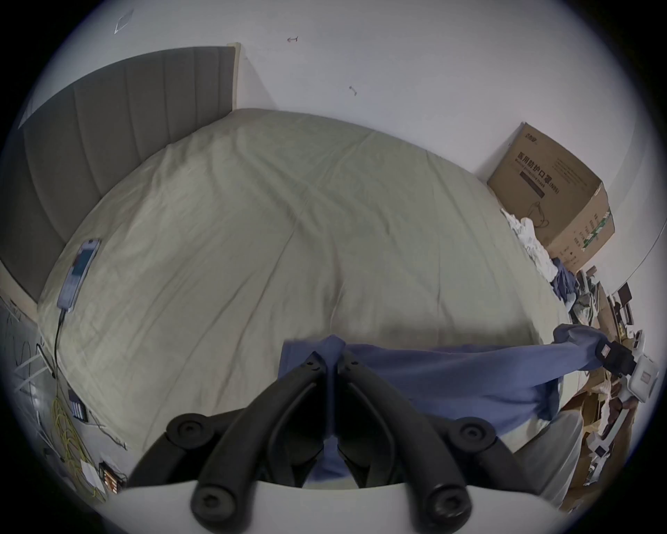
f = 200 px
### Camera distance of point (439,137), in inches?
Roughly 31 in.

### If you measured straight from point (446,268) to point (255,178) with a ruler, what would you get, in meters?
Roughly 0.41 m.

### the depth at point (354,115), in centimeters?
Roughly 78 cm.

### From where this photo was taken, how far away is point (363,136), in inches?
Roughly 27 in.

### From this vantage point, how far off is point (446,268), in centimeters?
Roughly 33 cm.

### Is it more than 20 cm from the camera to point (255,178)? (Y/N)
Y.

